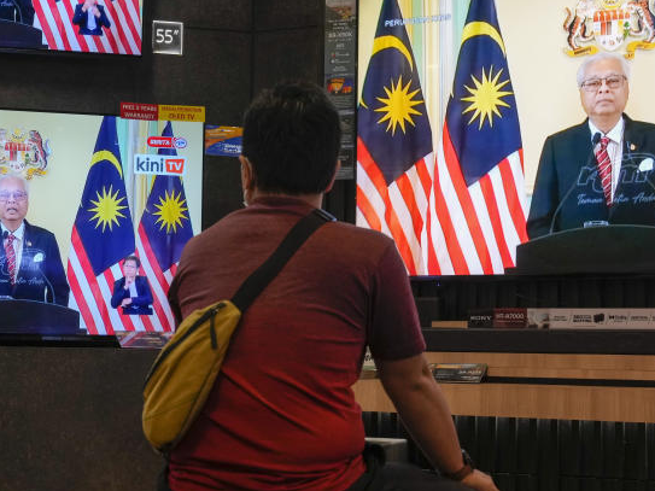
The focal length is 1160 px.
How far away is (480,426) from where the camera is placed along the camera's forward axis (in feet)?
15.2

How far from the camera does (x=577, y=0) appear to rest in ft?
14.7

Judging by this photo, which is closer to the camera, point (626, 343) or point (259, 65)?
point (626, 343)

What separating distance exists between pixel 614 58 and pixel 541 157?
471 millimetres

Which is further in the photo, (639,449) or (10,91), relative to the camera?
(10,91)

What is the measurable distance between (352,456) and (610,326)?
87.2 inches

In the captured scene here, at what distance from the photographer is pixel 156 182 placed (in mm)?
5078

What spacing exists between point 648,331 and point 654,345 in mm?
55

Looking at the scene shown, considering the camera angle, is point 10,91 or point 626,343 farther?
point 10,91

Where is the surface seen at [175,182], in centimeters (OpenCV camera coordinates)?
(-67, -28, 511)

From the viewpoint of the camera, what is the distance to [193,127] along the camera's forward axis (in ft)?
17.0

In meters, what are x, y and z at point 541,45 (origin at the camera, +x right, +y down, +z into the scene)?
(0.84, -0.79, 4.55)

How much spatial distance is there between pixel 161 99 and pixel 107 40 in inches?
14.1

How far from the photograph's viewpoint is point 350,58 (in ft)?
16.2

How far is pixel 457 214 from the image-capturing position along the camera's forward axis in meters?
4.67

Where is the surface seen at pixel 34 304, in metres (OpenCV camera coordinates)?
(-1.22, 0.25, 4.91)

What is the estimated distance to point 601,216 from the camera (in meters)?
4.39

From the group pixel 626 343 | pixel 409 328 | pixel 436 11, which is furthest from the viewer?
pixel 436 11

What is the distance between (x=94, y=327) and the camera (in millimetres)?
4965

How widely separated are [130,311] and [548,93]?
1977 mm

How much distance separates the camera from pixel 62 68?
5.13 m

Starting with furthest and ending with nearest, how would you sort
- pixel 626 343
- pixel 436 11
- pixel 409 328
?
pixel 436 11 > pixel 626 343 > pixel 409 328

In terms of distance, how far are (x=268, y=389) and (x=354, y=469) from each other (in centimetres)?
25
